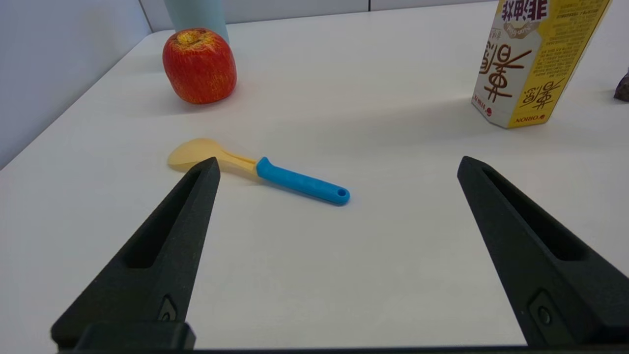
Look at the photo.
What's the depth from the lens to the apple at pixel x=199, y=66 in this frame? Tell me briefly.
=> 13.0 in from the camera.
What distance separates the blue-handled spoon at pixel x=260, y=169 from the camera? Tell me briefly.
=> It's 10.1 in away.
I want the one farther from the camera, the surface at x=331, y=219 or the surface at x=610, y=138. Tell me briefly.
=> That would be the surface at x=610, y=138.
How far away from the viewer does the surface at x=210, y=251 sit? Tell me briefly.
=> That's 8.6 in.
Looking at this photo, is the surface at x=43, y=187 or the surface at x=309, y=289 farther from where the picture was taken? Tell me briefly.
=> The surface at x=43, y=187 is the farther one.
